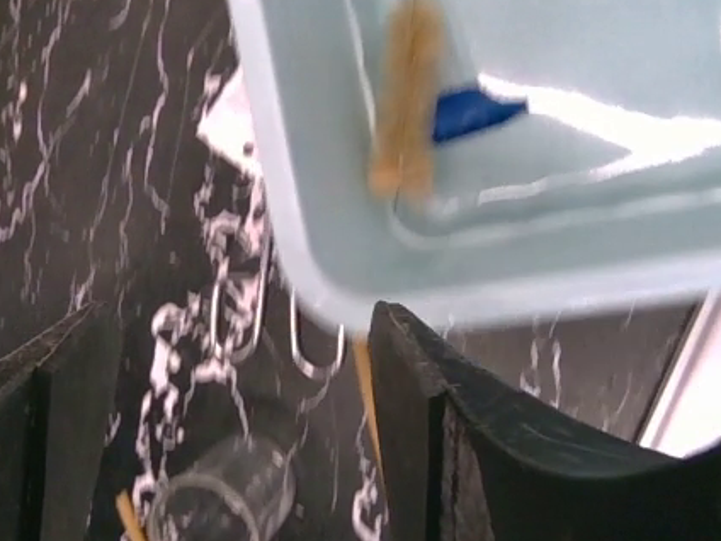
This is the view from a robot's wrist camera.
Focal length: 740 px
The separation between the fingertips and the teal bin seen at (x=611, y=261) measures 125 millimeters.
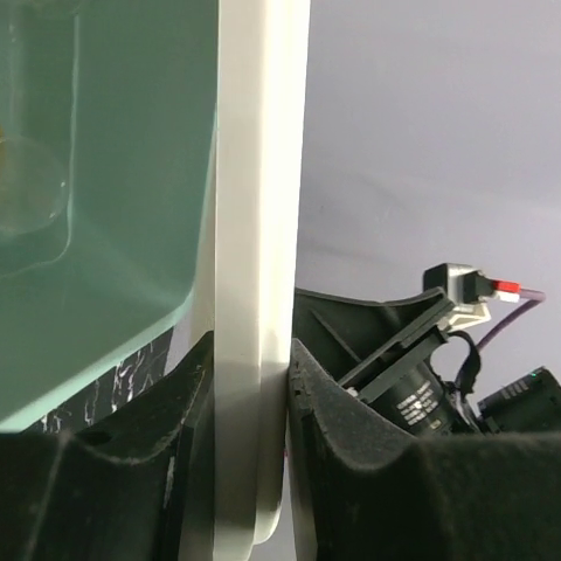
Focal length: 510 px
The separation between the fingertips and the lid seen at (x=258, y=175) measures 64 millimeters.
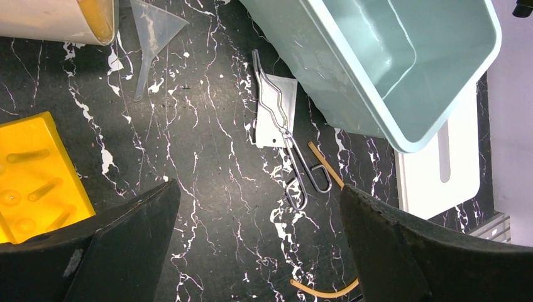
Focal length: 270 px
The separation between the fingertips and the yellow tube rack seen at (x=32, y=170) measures 256 millimeters.
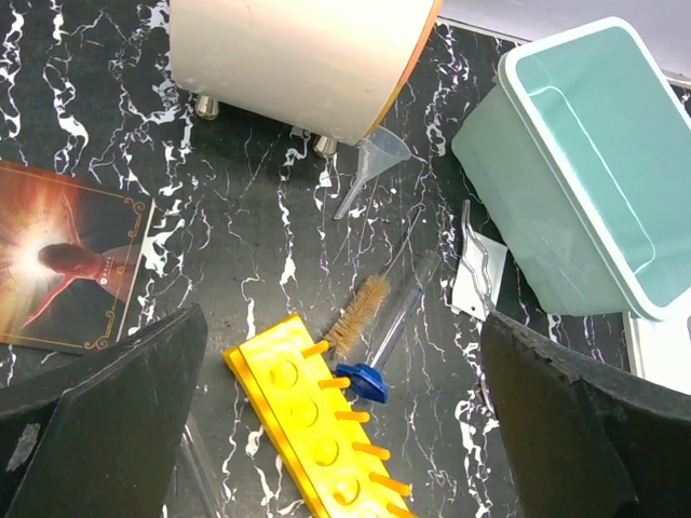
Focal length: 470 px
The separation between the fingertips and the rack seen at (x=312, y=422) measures 262 millimeters.
